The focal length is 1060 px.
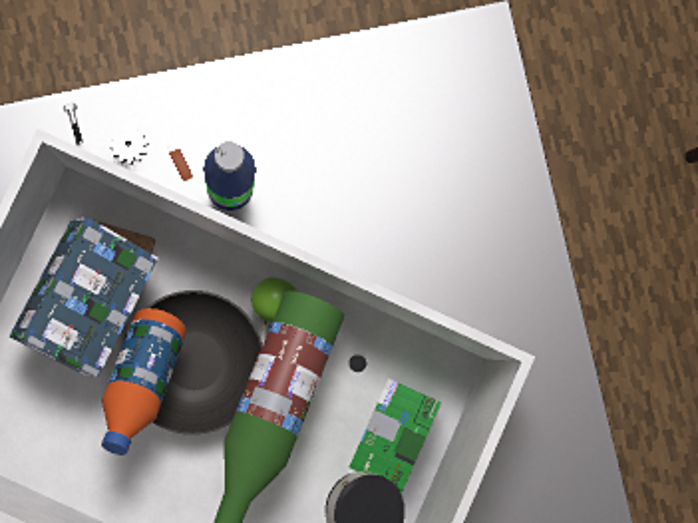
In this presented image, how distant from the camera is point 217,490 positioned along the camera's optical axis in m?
1.296

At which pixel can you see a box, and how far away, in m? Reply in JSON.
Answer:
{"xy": [394, 434], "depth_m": 1.227}

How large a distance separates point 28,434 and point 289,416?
0.342 meters

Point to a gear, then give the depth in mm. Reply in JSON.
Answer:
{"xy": [134, 148], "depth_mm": 1300}

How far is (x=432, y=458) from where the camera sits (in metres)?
1.327

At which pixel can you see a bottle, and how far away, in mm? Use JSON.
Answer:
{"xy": [140, 376], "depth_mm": 1167}

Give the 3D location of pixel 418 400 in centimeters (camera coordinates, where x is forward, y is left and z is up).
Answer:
(123.1, -7.9, -16.1)

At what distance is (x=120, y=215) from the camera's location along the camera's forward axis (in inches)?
51.47

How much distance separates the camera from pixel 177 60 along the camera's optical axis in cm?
213.9

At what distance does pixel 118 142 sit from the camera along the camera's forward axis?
51.10 inches

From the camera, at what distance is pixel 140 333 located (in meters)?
1.200

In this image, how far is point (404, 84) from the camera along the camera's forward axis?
53.60 inches

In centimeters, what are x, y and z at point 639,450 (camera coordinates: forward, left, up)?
(218.2, -58.3, -38.1)

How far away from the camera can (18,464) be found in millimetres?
1272
